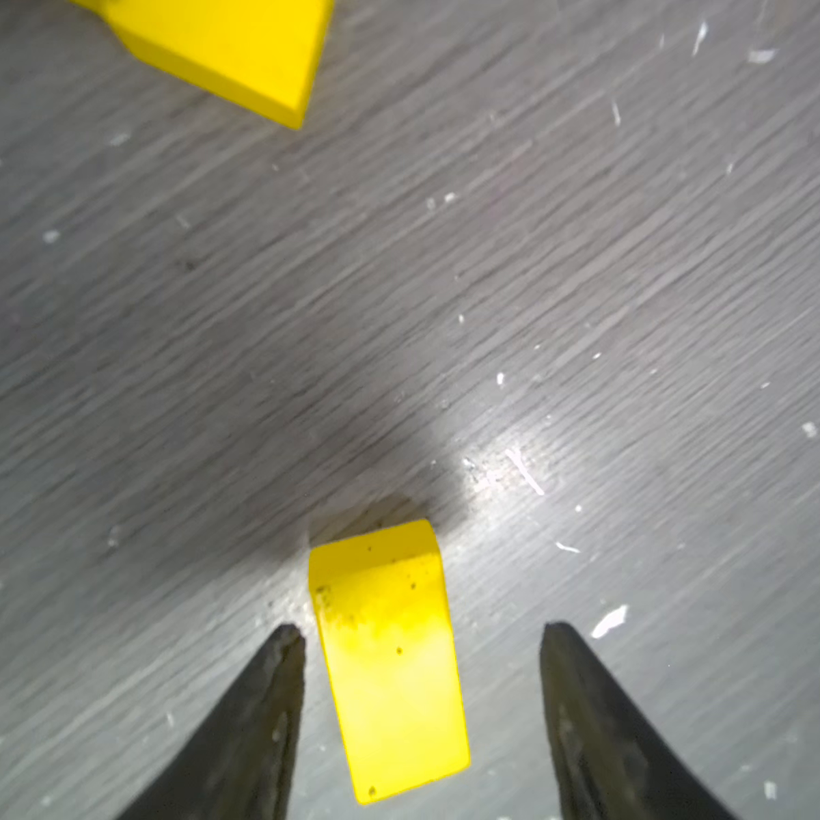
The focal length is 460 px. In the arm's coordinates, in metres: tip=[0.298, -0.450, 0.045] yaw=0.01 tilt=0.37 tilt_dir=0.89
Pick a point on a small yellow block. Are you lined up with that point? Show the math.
Small yellow block: at (390, 661)
Where the gripper would land: (406, 627)
Offset right in the image ≈ -0.004 m
Offset up in the image ≈ -0.007 m
Image right, in the arm's axes = (cos(yaw), sin(yaw)) = (cos(0.01), sin(0.01)) = (1.000, 0.010)
Image up, in the arm's axes = (-sin(yaw), cos(yaw)) = (-0.010, 1.000)
Move = offset right × image right + offset up × image up = -0.004 × (1.000, 0.010) + (-0.007) × (-0.010, 1.000) = (-0.004, -0.007) m
Goal = tip + move = (0.298, -0.450) + (-0.004, -0.007) = (0.294, -0.457) m
Length of the move = √((-0.004)² + (-0.007)²) = 0.008 m
Lined up (within 0.02 m)? 0.008 < 0.02, so yes
